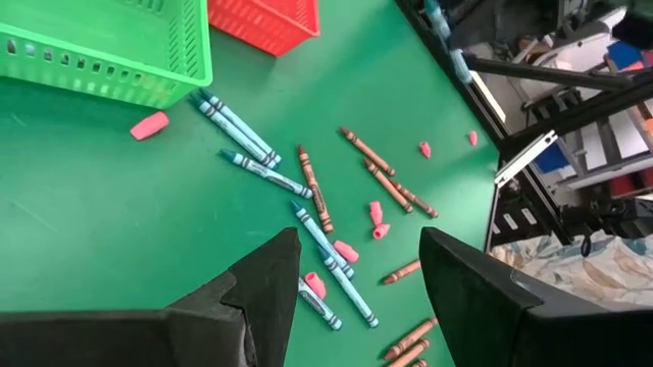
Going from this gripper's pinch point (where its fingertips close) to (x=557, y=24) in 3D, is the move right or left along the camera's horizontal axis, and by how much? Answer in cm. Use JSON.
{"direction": "right", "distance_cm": 15.9}

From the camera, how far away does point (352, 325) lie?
11.79 inches

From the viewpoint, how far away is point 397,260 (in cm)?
37.3

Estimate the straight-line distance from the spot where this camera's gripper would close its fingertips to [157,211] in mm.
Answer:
173

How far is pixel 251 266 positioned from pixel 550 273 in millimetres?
2371

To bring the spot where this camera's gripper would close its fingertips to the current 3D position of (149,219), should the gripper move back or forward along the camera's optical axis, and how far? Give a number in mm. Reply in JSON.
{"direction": "forward", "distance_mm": 111}

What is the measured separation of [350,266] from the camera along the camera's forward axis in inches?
12.76

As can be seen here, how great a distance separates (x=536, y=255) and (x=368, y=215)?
2349 mm

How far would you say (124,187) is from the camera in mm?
218

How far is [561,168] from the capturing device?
10.361 ft

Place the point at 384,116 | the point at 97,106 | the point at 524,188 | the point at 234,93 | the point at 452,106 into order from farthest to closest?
1. the point at 524,188
2. the point at 452,106
3. the point at 384,116
4. the point at 234,93
5. the point at 97,106

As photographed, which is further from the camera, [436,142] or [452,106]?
[452,106]

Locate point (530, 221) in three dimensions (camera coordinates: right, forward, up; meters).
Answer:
(0.466, 0.763, -0.083)

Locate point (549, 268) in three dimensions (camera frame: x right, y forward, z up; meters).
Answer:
(1.350, 2.011, -0.508)

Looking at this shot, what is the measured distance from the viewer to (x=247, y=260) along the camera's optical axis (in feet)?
0.27

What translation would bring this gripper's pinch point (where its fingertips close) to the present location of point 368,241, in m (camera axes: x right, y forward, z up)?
(0.032, 0.243, -0.040)

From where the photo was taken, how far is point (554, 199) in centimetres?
77.8

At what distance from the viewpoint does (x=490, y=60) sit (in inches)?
25.29

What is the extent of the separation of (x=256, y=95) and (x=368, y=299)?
0.23 meters

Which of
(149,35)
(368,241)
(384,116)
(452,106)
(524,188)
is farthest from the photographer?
(524,188)

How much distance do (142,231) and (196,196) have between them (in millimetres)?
45

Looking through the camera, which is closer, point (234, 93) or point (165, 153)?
point (165, 153)

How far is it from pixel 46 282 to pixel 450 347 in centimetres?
20.4

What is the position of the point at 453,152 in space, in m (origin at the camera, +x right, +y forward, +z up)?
(0.214, 0.569, 0.058)

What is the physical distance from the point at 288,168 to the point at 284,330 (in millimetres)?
240

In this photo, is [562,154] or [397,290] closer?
[397,290]

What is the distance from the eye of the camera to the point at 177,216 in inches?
9.16
